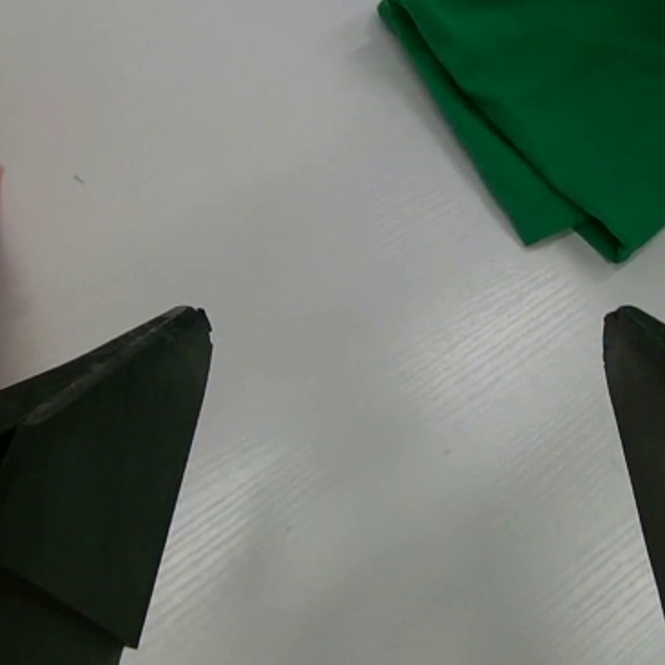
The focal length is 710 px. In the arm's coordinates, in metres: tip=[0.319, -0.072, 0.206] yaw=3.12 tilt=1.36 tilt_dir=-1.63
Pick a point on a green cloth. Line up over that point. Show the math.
Green cloth: at (564, 38)
Spot straight below the gripper: (359, 466)
Error right in the image ≈ 0.109 m
Error up in the image ≈ 0.236 m
Image right, in the arm's axes = (cos(yaw), sin(yaw)) = (cos(3.12), sin(3.12)) = (-1.000, 0.022)
Image up, in the arm's axes = (-sin(yaw), cos(yaw)) = (-0.022, -1.000)
Move = error right × image right + error up × image up = 0.109 × (-1.000, 0.022) + 0.236 × (-0.022, -1.000) = (-0.114, -0.234) m
New position = tip + move = (0.319, -0.072) + (-0.114, -0.234) = (0.205, -0.306) m
Length of the move = √((-0.114)² + (-0.234)²) = 0.260 m
Lined up before moving (within 0.02 m)? 0.260 ≥ 0.02, so no
